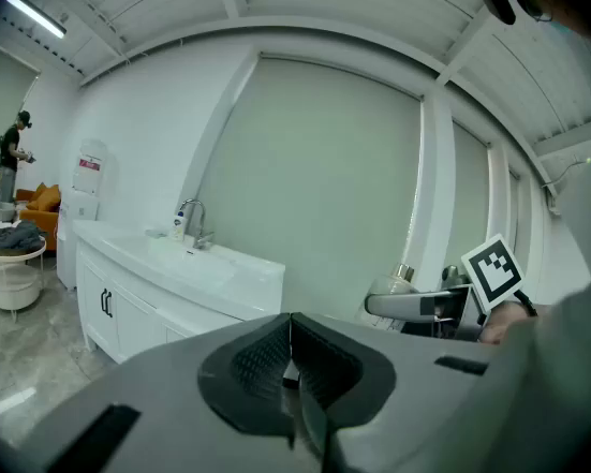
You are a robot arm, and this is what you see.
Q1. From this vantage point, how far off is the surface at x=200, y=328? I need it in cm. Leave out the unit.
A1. 41

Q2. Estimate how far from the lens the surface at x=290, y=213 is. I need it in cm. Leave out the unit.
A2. 107

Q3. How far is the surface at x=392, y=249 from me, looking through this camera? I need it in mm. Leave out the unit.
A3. 1093

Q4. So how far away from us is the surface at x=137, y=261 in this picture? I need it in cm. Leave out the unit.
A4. 39

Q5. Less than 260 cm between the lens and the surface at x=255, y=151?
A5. yep

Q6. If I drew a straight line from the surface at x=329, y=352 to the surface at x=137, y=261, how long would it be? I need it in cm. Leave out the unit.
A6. 62

